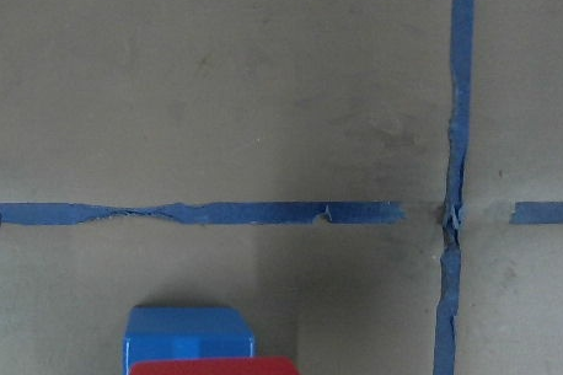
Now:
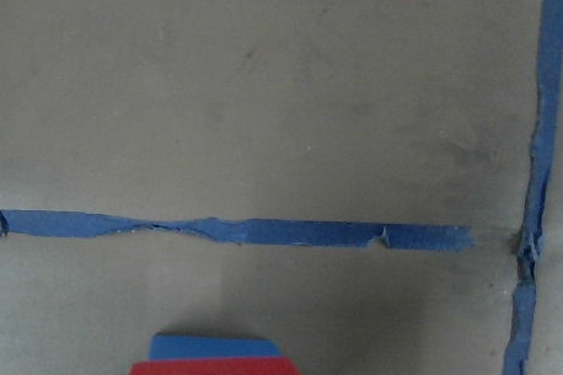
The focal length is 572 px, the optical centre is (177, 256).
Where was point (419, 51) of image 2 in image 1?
[349, 52]
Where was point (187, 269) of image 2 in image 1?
[159, 249]
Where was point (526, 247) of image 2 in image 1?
[449, 218]
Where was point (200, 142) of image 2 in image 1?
[165, 137]
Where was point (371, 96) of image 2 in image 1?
[310, 93]
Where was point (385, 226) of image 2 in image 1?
[327, 204]
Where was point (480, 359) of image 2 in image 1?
[415, 316]
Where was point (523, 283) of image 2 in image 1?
[448, 249]
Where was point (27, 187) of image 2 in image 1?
[16, 183]
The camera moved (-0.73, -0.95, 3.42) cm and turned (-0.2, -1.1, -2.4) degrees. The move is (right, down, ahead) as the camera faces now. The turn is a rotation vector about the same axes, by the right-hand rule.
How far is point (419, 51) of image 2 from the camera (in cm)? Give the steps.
Match in image 1: (349, 52)
Lens distortion: small
Corrected for the turn = (349, 52) rotated by (0.2, 1.1, 2.4) degrees = (370, 56)
Shift in x = 370 − 419 = -49 px
Pixels from centre = 370 − 177 = 193 px
Depth = (focal length × move right − pixels from centre × move ahead) / shift = (572 × (-0.73) − 193 × 3.42) / (-49) = (-417.56 − 660.06) / (-49) = -1077.62 / (-49) = 22.0 cm
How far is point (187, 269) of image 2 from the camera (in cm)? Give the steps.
Match in image 1: (159, 249)
Lens distortion: small
Corrected for the turn = (159, 249) rotated by (0.2, 1.1, 2.4) degrees = (170, 246)
Shift in y = 246 − 269 = -23 px
Pixels from centre = 246 − 256 = -10 px
Depth = (focal length × move down − pixels from centre × move ahead) / shift = (572 × (-0.95) − (-10) × 3.42) / (-23) = (-543.4 − (-34.2)) / (-23) = -509.2 / (-23) = 22.1 cm
